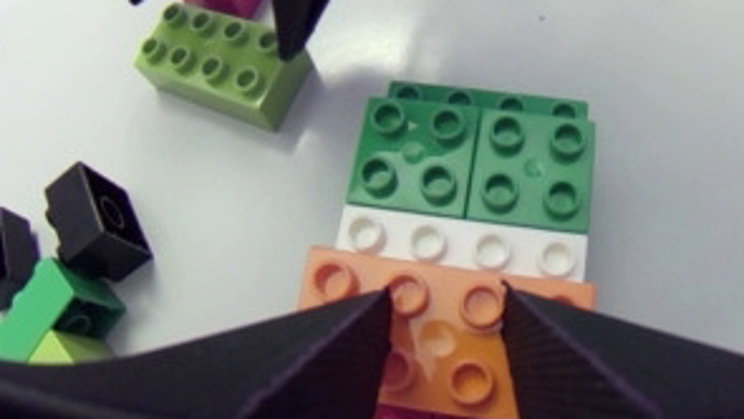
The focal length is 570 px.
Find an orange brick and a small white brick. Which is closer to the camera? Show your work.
Orange brick: at (450, 379), depth: about 11.7 cm
Small white brick: at (409, 236), depth: about 14.8 cm
Depths: 11.7 < 14.8
Closer: orange brick
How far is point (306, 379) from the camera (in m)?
0.064
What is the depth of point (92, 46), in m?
0.226
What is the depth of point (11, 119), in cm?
21.5
